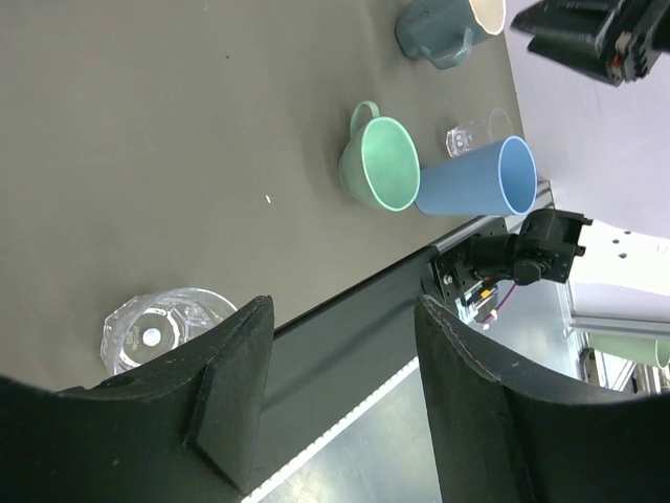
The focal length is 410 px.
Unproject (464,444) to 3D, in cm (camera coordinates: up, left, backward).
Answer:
(-4.1, -2.6, -8.6)

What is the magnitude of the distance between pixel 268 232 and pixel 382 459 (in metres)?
0.30

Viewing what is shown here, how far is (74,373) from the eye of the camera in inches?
11.23

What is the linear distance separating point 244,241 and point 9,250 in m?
0.17

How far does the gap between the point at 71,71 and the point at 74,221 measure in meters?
0.11

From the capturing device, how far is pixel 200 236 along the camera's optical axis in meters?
0.35

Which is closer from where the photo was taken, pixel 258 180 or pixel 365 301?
pixel 258 180

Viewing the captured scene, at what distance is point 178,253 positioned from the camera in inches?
13.17

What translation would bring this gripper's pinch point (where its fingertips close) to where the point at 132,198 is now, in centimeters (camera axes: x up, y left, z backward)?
(6.0, 16.1, -16.3)

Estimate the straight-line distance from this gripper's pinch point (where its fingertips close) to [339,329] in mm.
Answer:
299

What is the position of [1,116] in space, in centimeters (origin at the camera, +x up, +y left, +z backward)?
(8.8, 22.0, -26.3)

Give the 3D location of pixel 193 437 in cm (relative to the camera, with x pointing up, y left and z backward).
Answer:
(-3.3, 2.6, -7.2)

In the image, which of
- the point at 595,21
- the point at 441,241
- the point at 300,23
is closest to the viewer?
the point at 595,21

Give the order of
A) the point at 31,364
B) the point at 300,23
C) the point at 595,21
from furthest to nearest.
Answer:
the point at 300,23 → the point at 595,21 → the point at 31,364

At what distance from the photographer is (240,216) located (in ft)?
1.22

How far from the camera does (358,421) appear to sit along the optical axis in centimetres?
45.3

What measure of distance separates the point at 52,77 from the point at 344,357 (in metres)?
0.35

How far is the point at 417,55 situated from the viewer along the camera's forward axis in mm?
516

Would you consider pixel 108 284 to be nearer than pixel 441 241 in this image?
Yes

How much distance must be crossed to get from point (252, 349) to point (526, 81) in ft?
2.61

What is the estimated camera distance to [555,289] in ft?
2.62

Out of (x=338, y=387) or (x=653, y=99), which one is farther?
(x=653, y=99)

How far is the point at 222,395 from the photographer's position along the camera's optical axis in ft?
0.29

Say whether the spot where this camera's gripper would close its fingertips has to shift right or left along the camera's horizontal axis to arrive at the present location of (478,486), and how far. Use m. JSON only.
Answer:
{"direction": "right", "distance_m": 0.026}

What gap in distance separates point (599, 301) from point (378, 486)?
0.60m

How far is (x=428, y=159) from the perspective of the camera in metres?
0.55

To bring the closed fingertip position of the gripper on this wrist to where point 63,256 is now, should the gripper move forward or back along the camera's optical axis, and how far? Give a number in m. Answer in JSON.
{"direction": "forward", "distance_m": 0.133}
